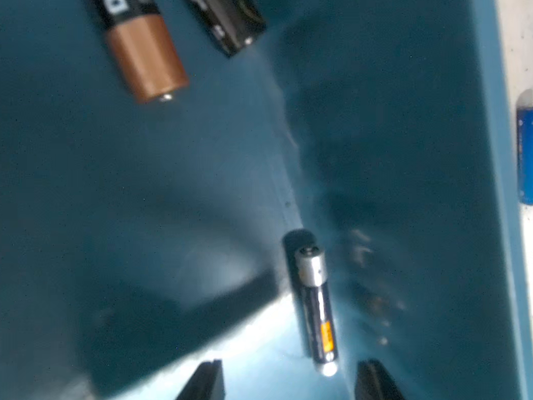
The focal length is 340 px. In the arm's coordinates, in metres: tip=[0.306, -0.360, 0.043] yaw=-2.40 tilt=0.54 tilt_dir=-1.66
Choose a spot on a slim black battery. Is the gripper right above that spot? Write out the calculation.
Slim black battery: at (317, 305)
Going straight down, the gripper lands at: (271, 334)
Gap right in the picture ≈ 0.015 m
Gap up in the picture ≈ 0.009 m
Picture right, in the arm's axes = (cos(yaw), sin(yaw)) = (cos(-2.40), sin(-2.40)) = (-0.737, -0.675)
Picture up, in the arm's axes = (-sin(yaw), cos(yaw)) = (0.675, -0.737)
Move = gap right · picture right + gap up · picture up = 0.015 · (-0.737, -0.675) + 0.009 · (0.675, -0.737) = (-0.005, -0.017) m
Goal = tip + move = (0.306, -0.360) + (-0.005, -0.017) = (0.301, -0.377) m
Distance to move = √((-0.005)² + (-0.017)²) = 0.018 m
Lined up (within 0.02 m)? 0.018 < 0.02, so yes
